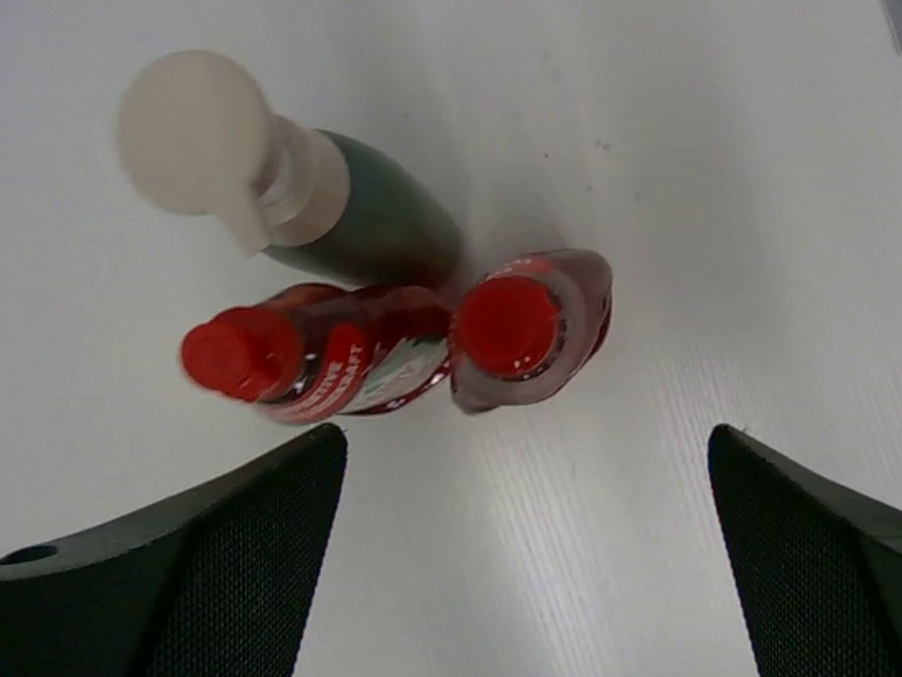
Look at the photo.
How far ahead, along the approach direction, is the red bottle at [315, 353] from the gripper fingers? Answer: 5.6 centimeters
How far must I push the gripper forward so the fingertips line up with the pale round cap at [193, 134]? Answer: 8.7 centimeters
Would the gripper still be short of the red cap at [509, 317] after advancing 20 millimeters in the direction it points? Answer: yes
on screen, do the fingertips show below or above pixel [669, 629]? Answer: above
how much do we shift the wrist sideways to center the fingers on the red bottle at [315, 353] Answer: left: 7.1 centimeters
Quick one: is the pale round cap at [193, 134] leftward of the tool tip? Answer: yes
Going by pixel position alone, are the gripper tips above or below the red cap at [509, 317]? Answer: below
